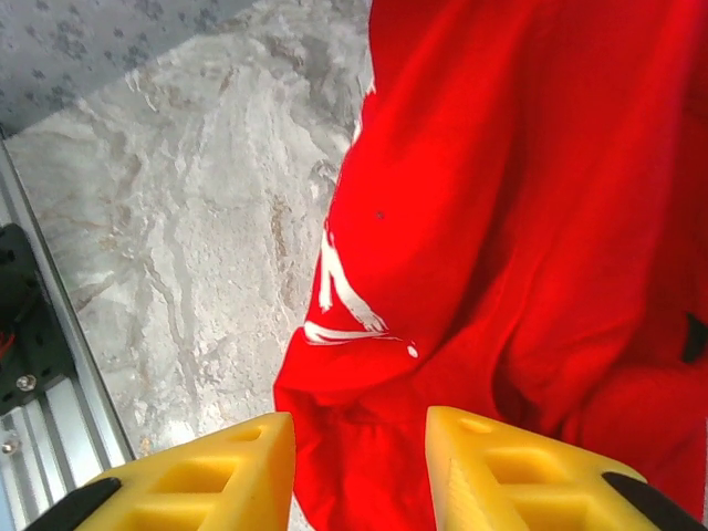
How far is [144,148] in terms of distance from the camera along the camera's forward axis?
0.489m

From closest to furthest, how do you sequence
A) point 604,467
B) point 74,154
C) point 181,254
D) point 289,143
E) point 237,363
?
1. point 604,467
2. point 237,363
3. point 181,254
4. point 289,143
5. point 74,154

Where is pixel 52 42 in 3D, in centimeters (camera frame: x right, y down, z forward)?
(-38.4, -28.3, 54.3)

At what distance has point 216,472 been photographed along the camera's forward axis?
7.2 centimetres

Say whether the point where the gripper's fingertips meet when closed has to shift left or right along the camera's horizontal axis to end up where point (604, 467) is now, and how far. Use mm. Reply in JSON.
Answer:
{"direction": "right", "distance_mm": 37}

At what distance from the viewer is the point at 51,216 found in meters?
0.460

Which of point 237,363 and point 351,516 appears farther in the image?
point 237,363

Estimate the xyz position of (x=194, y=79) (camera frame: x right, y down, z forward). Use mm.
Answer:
(-200, -232, 532)

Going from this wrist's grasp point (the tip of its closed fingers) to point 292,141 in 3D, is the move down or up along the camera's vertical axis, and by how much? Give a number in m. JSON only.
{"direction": "up", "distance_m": 0.170}

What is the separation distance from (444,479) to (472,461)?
0.043 feet

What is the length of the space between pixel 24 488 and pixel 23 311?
0.150 m

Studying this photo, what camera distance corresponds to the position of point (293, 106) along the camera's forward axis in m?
0.488

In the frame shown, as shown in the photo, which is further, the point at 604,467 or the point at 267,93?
the point at 267,93

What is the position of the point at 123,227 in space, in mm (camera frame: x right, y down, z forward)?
(-238, -40, 441)

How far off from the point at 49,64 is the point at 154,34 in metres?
0.140

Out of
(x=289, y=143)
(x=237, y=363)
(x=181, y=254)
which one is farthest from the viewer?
(x=289, y=143)

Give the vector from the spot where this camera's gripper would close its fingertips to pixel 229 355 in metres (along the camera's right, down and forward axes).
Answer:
(-0.107, 0.040, 0.270)

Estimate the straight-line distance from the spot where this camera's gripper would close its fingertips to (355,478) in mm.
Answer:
225

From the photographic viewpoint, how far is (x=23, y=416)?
1.187 feet

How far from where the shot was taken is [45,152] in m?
0.507

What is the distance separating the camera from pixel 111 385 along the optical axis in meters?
0.364

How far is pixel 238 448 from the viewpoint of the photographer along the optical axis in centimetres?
7.4

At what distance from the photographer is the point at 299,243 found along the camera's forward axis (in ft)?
1.328

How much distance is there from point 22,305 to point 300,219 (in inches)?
10.39

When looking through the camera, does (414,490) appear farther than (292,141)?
No

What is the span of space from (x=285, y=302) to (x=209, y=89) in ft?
1.010

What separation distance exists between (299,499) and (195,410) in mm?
114
